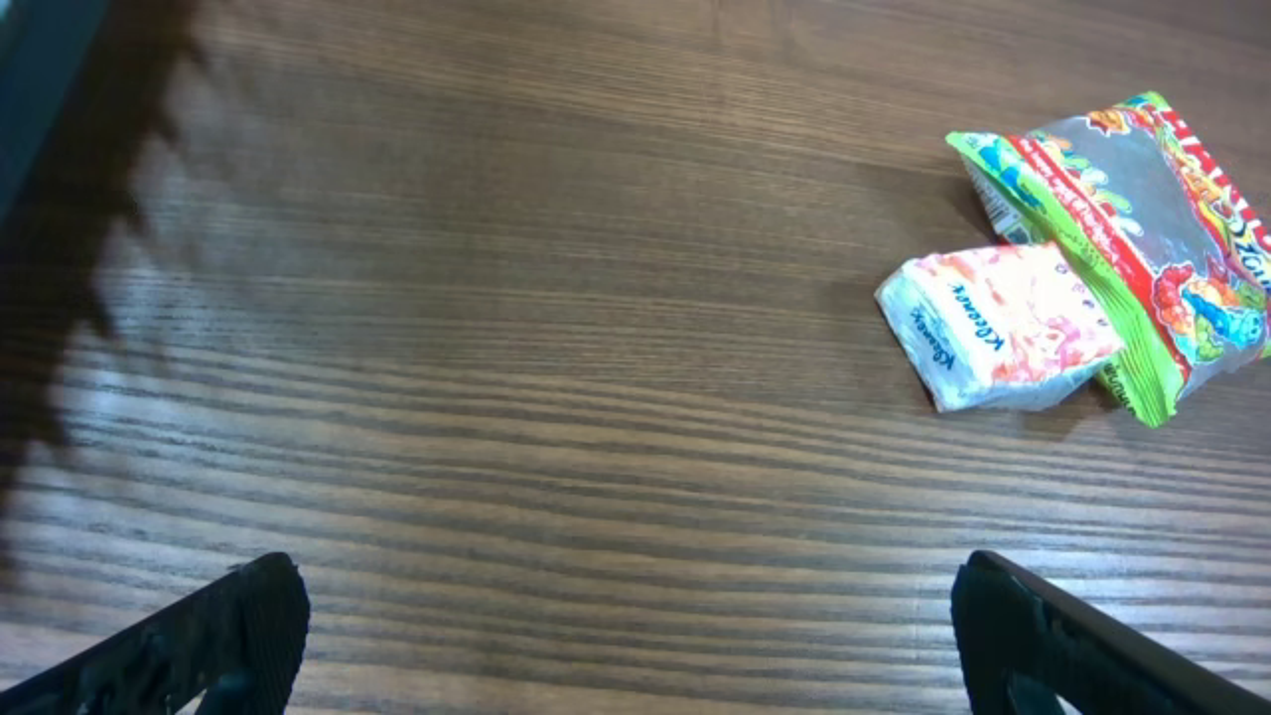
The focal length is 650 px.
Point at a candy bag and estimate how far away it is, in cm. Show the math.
Pixel: (1109, 185)
Endpoints: (1056, 124), (1229, 371)
Apparent size = √((1229 - 1056)² + (371 - 124)²) = 302 px
Physical size ≈ 12.0 cm
Depth = focal length · physical size / apparent size = 650 · 12.0 / 302 = 25.8 cm
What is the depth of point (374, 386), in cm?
20.3
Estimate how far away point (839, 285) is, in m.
0.26
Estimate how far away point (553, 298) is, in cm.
22.9
